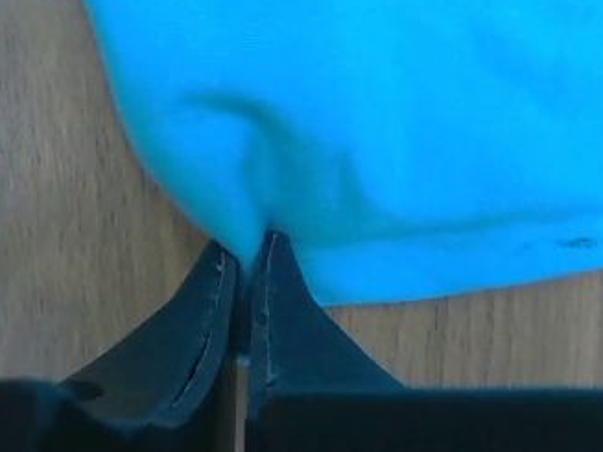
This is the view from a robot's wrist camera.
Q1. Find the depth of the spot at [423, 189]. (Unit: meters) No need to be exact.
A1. approx. 0.15 m

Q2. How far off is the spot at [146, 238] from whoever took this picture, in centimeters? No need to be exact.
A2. approx. 15 cm

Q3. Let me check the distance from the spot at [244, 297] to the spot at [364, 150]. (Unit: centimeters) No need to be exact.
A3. approx. 5 cm

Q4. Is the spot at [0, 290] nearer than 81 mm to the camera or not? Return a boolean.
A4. false

